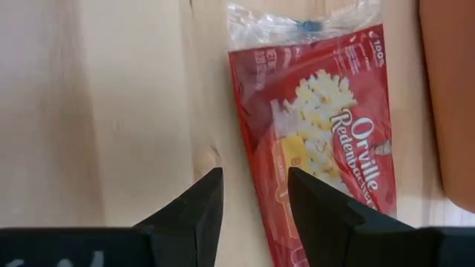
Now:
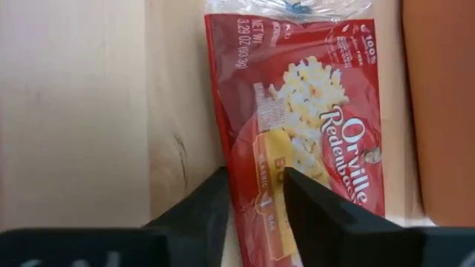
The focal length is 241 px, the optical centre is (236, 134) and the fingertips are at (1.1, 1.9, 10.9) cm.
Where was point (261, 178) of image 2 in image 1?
[279, 174]
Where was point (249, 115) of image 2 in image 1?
[268, 126]
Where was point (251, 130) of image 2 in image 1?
[270, 137]
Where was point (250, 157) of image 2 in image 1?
[269, 159]
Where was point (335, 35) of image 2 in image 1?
[343, 46]
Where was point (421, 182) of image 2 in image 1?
[439, 165]
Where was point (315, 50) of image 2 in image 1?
[324, 64]
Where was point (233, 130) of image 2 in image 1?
[255, 140]
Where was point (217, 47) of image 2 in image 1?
[240, 77]
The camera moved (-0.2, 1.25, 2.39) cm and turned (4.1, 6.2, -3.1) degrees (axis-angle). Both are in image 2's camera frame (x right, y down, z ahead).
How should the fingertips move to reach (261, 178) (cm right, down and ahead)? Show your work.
In image 1: (279, 174)
Lens distortion: small
Without the rotation = (279, 174) rotated by (-4.1, -6.2, 3.1) degrees = (250, 193)
Parallax in y = 193 − 178 = 15 px
Pixels from centre = 193 − 134 = 59 px
Depth = (focal length × move down − pixels from centre × move ahead) / parallax = (241 × 1.25 − 59 × 2.39) / 15 = (301.25 − 141.01) / 15 = 160.24 / 15 = 10.7 cm
Right of the camera = (x − centre x) × depth / focal length = (261 − 236) × 10.7 / 241 = 1.1 cm
Down from the camera = (y − centre y) × depth / focal length = (178 − 134) × 10.7 / 241 = 2.0 cm
Offset = (right, down, depth) − fingertips = (1.1, 2.0, 10.7) − (1.1, 1.9, 10.9) = (0.0, 0.1, -0.2) cm
Would the fingertips close on that exact spot? yes
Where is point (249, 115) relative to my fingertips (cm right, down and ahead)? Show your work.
In image 1: (268, 126)
Lens distortion: small
Without the rotation = (268, 126) rotated by (-4.1, -6.2, 3.1) degrees = (242, 144)
Parallax in y = 144 − 115 = 29 px
Pixels from centre = 144 − 134 = 10 px
Depth = (focal length × move down − pixels from centre × move ahead) / parallax = (241 × 1.25 − 10 × 2.39) / 29 = (301.25 − 23.9) / 29 = 277.35 / 29 = 9.6 cm
Right of the camera = (x − centre x) × depth / focal length = (249 − 236) × 9.6 / 241 = 0.5 cm
Down from the camera = (y − centre y) × depth / focal length = (115 − 134) × 9.6 / 241 = -0.8 cm
Offset = (right, down, depth) − fingertips = (0.5, -0.8, 9.6) − (1.1, 1.9, 10.9) = (-0.6, -2.7, -1.3) cm
Would the fingertips close on that exact spot? no
